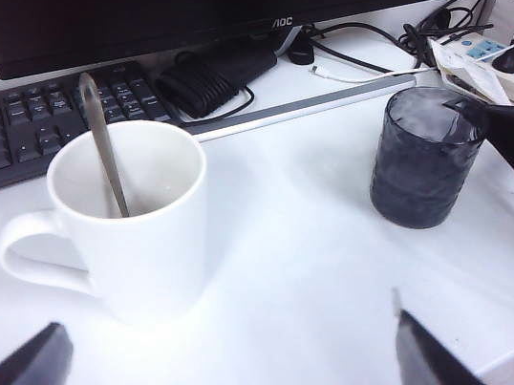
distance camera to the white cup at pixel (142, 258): 23.8 cm
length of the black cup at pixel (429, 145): 11.9 cm
